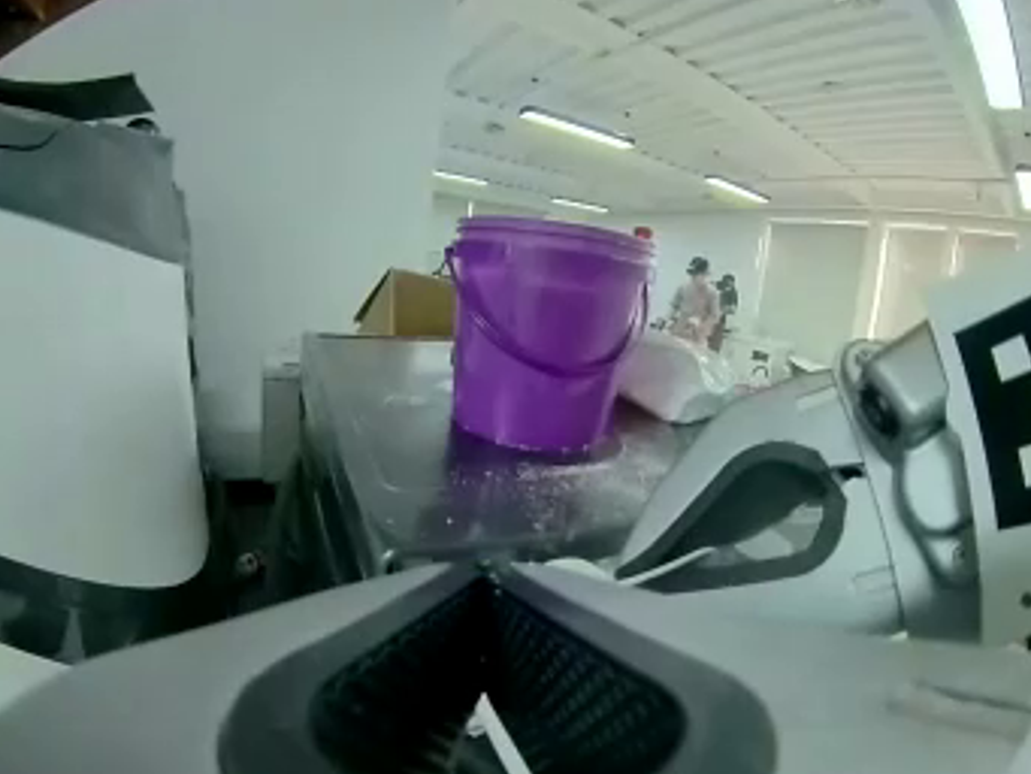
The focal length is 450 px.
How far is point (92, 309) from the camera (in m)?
0.252
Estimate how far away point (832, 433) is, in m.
0.127
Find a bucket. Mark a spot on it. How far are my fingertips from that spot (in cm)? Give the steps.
Where the fingertips would meet: at (503, 548), depth: about 11.0 cm
Bucket: at (551, 300), depth: about 30.4 cm
Ahead = object depth - fingertip depth = 30.4 - 11.0 = 19.4 cm
Right of the fingertips: about 4.6 cm
Down from the fingertips: about -8.0 cm
Distance = sqrt(ahead^2 + right^2 + down^2) = sqrt(19.4^2 + 4.6^2 + (-8.0)^2) = 21.5 cm
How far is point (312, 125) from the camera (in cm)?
141.6
